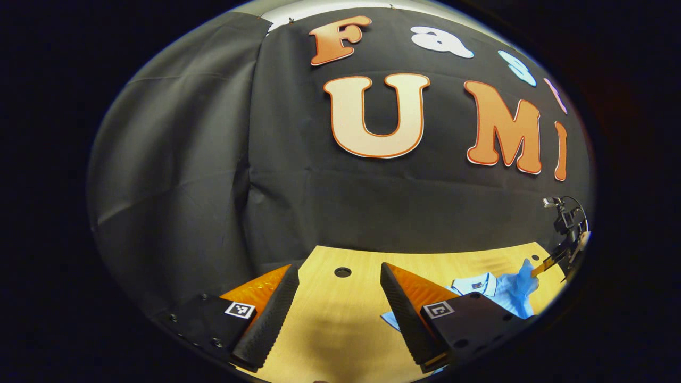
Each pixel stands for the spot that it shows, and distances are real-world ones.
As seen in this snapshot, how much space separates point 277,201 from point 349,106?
1.493 ft

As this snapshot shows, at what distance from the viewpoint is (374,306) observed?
353 millimetres

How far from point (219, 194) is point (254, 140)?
0.242 meters

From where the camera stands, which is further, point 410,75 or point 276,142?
point 276,142

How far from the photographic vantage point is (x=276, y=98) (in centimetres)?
50.2

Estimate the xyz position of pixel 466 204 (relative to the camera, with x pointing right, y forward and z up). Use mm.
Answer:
(417, 448, -33)

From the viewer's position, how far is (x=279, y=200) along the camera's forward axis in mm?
596

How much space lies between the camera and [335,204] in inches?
24.31

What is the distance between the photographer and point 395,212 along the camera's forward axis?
54.9 centimetres

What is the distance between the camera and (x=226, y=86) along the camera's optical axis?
371 mm

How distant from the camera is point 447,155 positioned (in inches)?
16.43

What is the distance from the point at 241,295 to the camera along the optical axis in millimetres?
82

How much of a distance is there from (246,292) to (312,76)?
730 millimetres

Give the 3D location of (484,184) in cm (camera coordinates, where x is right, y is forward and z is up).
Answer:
(46.2, 39.5, 3.9)

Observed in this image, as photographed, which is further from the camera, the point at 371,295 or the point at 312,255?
the point at 312,255

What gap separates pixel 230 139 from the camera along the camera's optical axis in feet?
1.406

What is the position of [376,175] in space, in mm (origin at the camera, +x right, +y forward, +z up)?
(119, 531, 70)

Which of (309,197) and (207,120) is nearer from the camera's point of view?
(207,120)

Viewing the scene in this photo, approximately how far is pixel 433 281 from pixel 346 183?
474mm

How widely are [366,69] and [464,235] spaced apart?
2.444 ft

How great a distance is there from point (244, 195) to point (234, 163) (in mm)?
132
